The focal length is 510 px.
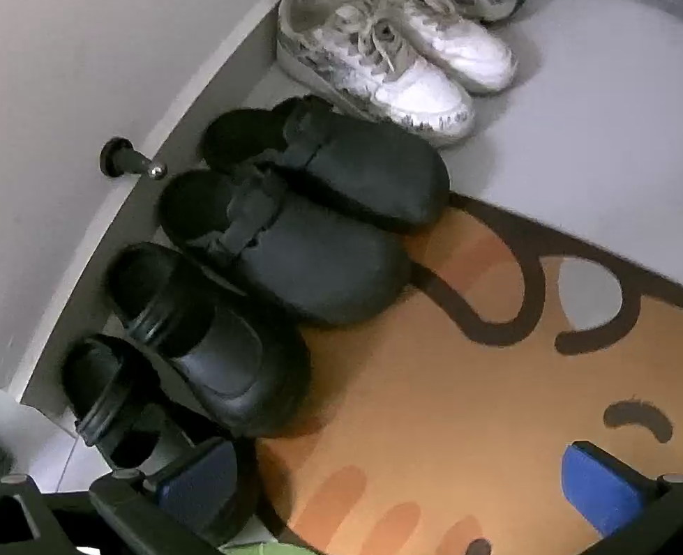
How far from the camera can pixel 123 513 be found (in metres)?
0.075

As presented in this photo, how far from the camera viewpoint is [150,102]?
0.530 metres

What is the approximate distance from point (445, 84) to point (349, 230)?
22.1cm

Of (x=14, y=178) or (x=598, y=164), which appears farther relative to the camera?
(x=598, y=164)

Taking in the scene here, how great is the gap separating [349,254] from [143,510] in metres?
0.405

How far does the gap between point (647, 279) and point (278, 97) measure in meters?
0.504

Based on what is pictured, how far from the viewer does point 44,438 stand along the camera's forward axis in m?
0.525

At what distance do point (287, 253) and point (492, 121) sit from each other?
30.9cm

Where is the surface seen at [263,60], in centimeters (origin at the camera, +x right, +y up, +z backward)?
(-11.0, 29.4, -66.3)

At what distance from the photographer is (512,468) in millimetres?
442

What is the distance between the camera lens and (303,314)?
0.490 meters

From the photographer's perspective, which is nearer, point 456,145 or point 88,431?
point 88,431

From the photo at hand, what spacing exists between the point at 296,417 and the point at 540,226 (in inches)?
12.72

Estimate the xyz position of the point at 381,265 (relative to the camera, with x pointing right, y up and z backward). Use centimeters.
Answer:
(3.6, 1.1, -47.3)

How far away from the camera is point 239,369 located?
436 millimetres

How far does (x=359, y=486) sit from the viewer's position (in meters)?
0.456

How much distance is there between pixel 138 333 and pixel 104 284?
0.135 meters

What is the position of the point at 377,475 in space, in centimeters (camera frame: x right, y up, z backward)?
(3.1, -18.1, -45.8)

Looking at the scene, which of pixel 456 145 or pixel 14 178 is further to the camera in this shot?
pixel 456 145

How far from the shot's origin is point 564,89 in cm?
60.8

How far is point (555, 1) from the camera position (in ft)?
2.231
